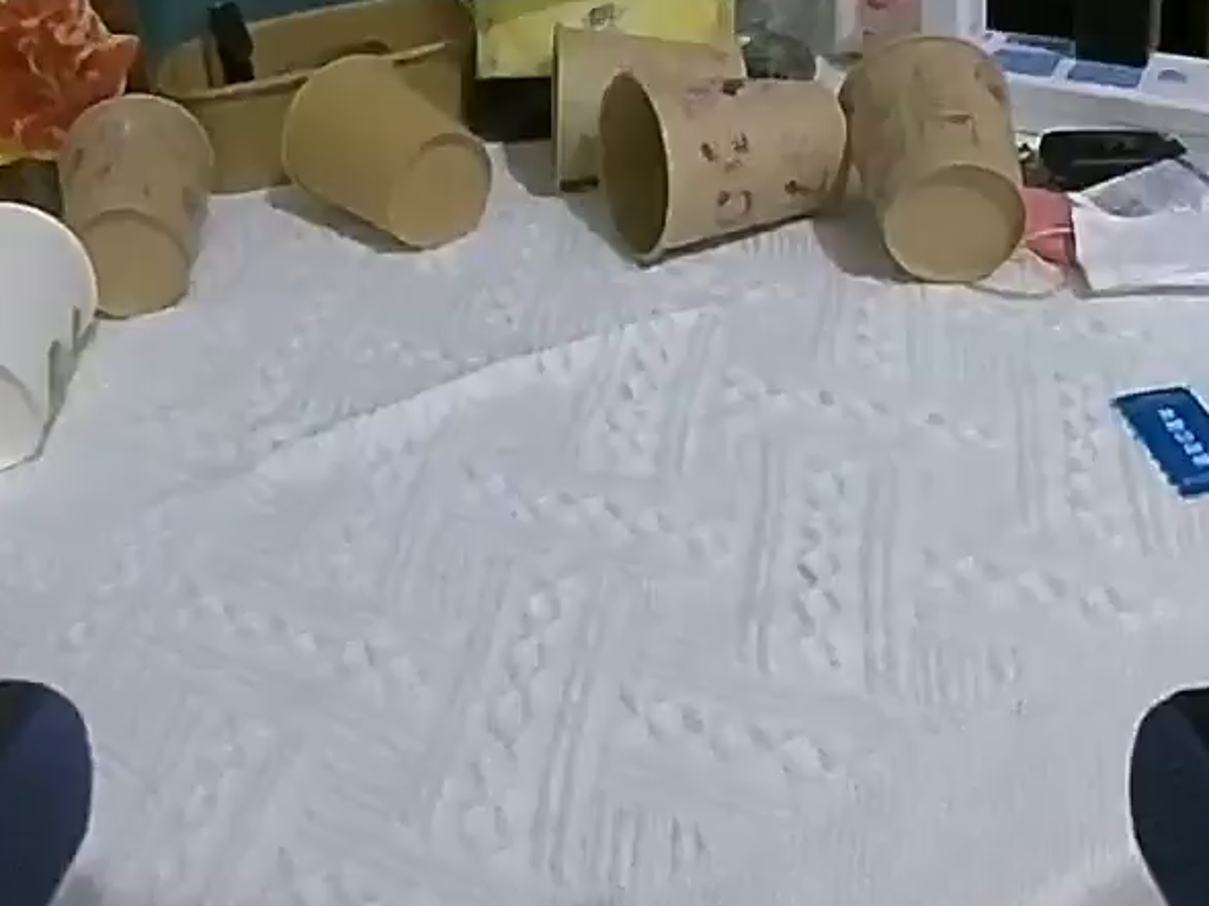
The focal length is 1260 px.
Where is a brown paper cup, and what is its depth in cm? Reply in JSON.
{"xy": [373, 150], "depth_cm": 52.9}
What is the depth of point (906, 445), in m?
0.386
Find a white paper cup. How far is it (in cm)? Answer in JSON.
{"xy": [9, 279], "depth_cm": 42.3}
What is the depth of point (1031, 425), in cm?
38.8
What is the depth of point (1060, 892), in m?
0.242
